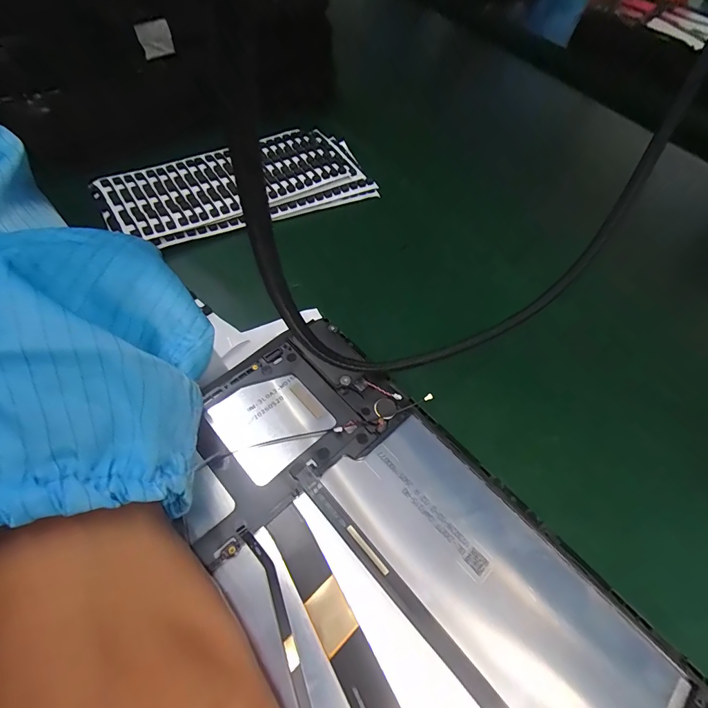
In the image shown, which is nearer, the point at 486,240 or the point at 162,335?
the point at 162,335

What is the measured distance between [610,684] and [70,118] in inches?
15.06

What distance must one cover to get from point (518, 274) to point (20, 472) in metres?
0.80

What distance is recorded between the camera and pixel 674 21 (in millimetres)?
478

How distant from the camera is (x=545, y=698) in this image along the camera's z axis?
0.13 m

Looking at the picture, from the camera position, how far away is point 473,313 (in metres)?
0.77

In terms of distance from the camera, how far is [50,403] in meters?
0.11

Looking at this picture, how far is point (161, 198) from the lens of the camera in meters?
0.25

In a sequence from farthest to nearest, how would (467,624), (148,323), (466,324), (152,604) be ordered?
1. (466,324)
2. (148,323)
3. (467,624)
4. (152,604)

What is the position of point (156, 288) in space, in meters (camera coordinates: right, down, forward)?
(-0.083, -0.027, 0.163)

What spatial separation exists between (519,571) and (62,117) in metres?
0.34

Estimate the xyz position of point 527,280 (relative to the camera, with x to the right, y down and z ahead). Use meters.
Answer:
(0.343, -0.145, 0.771)

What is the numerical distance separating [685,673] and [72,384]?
0.22m

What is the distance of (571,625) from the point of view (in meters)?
0.14

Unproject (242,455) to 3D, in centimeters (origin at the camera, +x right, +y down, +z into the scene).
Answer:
(-4.5, 4.1, 15.9)

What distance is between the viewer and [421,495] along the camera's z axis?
0.16m

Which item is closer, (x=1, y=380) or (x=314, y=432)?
(x=1, y=380)

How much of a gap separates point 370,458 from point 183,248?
6.94 inches

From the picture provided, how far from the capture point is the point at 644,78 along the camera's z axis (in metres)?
0.49

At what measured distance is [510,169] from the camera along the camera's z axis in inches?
24.28

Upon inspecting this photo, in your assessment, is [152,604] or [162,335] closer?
[152,604]

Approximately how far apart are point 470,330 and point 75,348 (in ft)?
2.47

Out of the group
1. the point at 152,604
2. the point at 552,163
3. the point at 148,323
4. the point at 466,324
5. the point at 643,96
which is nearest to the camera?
the point at 152,604
